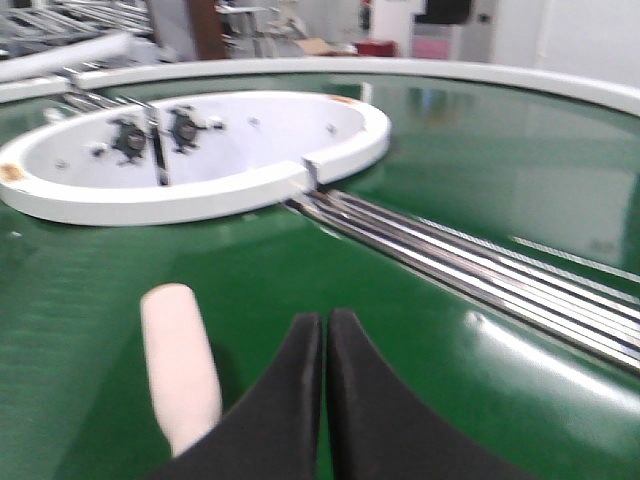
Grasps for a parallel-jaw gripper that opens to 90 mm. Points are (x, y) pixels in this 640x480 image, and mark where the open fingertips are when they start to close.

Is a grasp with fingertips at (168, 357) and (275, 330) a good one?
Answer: No

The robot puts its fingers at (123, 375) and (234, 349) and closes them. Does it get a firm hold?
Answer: Yes

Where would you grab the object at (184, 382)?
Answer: [[135, 397], [230, 369]]

